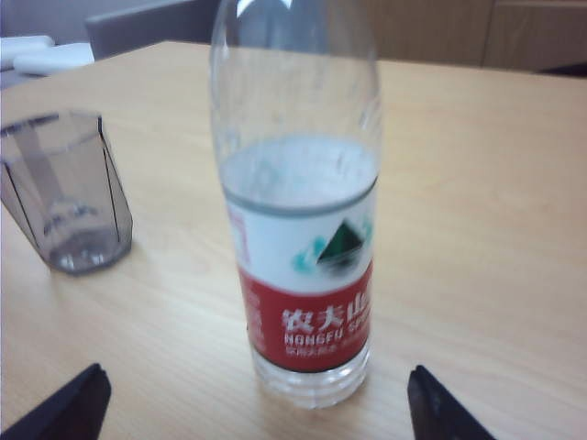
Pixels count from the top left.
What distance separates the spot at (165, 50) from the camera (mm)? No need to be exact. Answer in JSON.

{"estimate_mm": 939}

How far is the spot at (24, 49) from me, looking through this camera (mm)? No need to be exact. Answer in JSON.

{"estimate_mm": 2165}

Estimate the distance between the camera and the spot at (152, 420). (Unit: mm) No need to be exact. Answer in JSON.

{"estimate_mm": 216}

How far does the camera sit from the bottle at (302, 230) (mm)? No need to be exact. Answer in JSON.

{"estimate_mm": 148}

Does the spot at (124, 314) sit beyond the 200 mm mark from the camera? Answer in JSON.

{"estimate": true}

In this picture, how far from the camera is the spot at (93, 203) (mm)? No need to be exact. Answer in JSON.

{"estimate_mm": 288}

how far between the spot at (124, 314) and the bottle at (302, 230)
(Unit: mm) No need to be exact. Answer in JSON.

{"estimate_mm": 186}

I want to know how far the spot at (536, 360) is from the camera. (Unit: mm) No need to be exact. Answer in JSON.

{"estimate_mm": 232}

